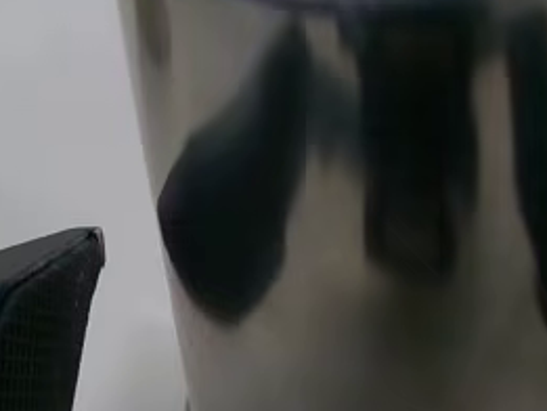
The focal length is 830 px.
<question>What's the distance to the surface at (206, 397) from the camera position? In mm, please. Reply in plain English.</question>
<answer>The distance between the lens and the surface at (206, 397) is 84 millimetres.</answer>
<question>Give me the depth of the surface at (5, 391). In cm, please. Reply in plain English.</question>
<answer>Seen from the camera, the surface at (5, 391) lies at a depth of 7.0 centimetres.</answer>
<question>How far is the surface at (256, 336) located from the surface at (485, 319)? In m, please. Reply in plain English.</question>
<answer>Measured in 3D, the distance from the surface at (256, 336) to the surface at (485, 319) is 0.020 metres.</answer>
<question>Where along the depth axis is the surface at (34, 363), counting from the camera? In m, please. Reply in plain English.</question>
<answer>The surface at (34, 363) lies at roughly 0.076 metres from the camera.</answer>
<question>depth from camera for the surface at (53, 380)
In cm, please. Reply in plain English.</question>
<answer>The distance between the lens and the surface at (53, 380) is 8.1 centimetres.</answer>
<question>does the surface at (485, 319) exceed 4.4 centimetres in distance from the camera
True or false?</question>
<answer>True.</answer>
